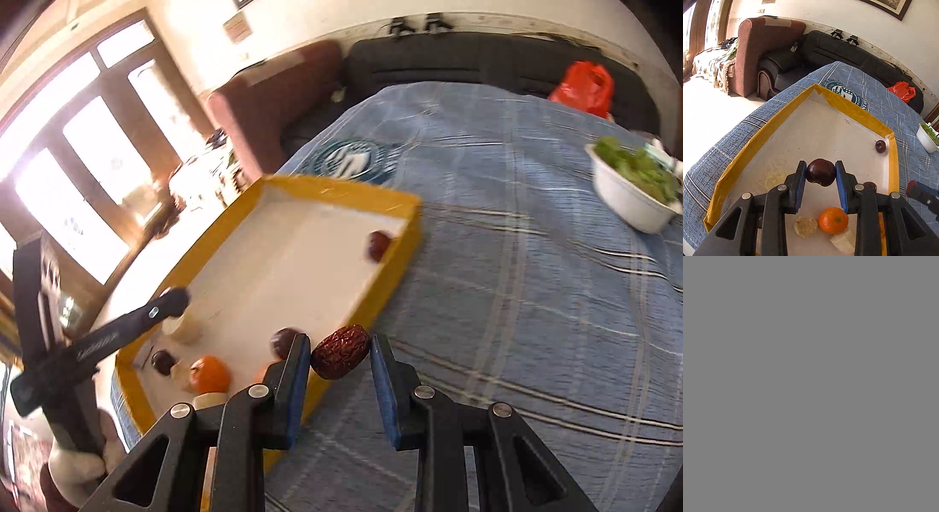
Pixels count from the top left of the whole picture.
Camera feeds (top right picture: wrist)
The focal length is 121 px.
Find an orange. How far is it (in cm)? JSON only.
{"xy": [833, 220], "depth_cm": 11.4}
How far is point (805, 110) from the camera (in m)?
0.25
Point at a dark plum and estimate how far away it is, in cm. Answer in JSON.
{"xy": [820, 172], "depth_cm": 10.6}
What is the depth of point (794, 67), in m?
1.17
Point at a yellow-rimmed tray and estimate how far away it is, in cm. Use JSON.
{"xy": [747, 148], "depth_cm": 12.0}
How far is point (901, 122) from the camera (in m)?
0.39
